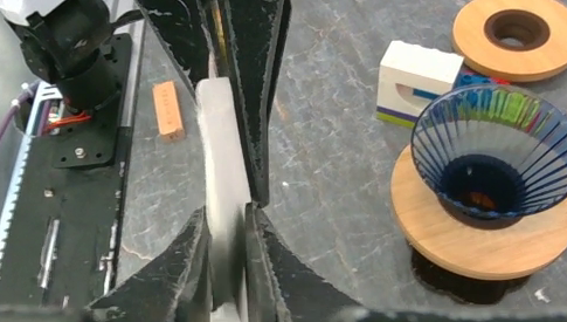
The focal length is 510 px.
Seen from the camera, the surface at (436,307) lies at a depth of 41.1 cm.
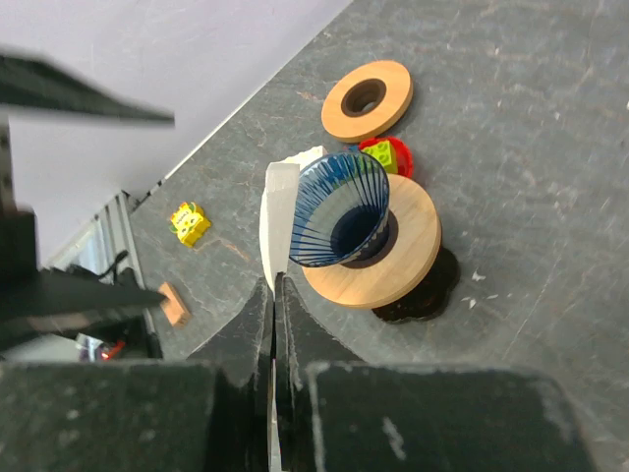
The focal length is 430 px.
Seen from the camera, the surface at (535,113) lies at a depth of 43.9 cm.
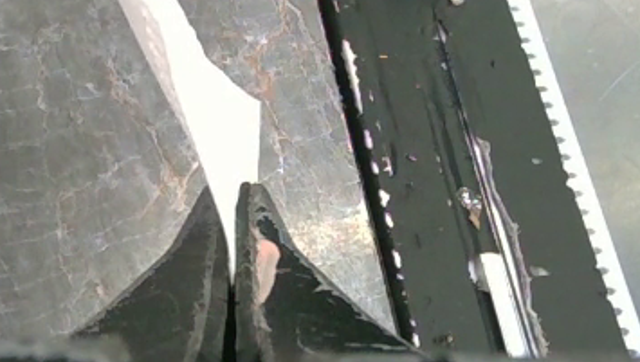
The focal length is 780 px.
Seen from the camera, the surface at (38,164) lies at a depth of 38.0 cm.
